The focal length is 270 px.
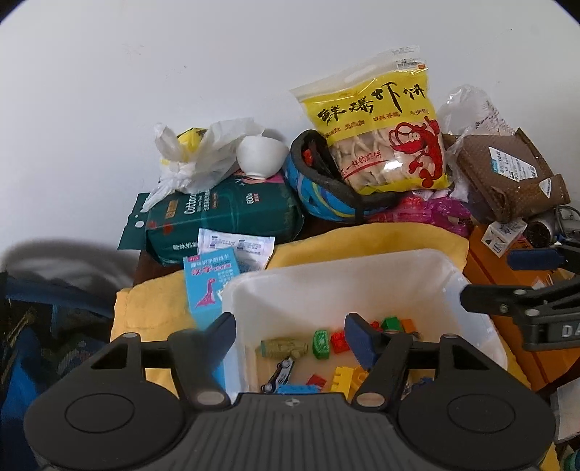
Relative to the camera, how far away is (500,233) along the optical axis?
0.347 metres

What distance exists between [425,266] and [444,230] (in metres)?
0.148

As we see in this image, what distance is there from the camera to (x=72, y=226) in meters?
0.572

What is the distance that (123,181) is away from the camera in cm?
53.4

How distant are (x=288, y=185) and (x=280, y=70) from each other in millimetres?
235

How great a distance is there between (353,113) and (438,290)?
1.152 ft

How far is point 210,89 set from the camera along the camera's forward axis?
435 millimetres

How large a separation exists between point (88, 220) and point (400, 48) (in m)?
0.846

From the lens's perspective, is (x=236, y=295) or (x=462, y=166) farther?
(x=462, y=166)

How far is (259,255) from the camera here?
1.440 feet

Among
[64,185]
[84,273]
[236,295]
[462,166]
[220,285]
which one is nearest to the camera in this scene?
[236,295]

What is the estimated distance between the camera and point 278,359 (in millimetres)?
349

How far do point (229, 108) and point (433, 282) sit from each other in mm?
479

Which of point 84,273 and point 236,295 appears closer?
point 236,295

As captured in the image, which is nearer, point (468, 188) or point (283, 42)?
point (283, 42)

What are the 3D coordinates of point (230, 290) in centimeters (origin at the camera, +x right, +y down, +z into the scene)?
(-6.0, 3.4, 26.9)

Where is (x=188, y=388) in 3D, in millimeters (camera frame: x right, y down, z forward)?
(-27, 35, 63)

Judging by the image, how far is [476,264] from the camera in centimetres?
43.0

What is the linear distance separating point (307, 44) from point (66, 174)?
61.2cm

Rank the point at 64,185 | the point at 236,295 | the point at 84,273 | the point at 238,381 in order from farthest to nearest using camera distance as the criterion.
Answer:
the point at 84,273 → the point at 64,185 → the point at 236,295 → the point at 238,381

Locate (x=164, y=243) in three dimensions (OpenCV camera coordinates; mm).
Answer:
(-223, -25, 443)

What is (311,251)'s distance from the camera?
1.450 feet

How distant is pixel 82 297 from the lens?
52.5 centimetres
